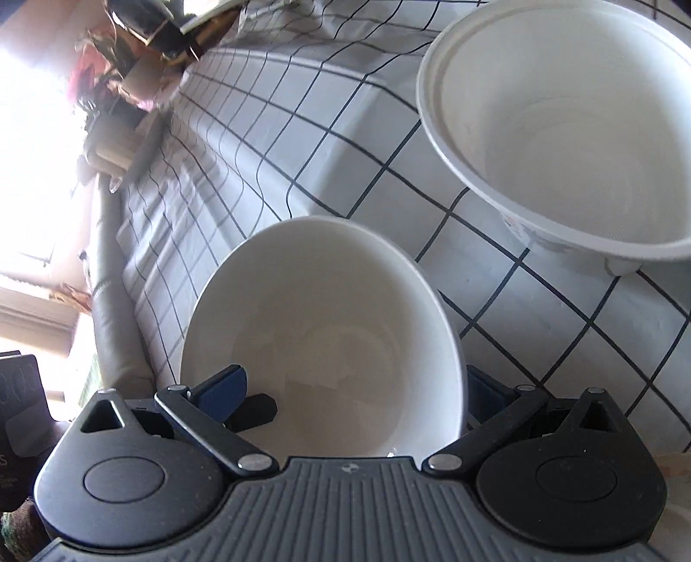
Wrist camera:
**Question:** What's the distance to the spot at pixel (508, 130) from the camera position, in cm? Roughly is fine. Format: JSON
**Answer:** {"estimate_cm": 17}

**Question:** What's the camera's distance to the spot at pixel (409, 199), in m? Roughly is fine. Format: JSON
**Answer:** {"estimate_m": 0.19}

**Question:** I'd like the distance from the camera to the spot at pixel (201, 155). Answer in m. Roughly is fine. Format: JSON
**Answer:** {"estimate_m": 0.37}

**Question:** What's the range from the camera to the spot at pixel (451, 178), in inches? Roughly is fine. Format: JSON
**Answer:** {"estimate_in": 7}

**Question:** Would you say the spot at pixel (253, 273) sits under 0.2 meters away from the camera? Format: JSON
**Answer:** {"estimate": true}

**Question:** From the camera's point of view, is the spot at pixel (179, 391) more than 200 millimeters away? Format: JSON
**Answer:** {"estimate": false}

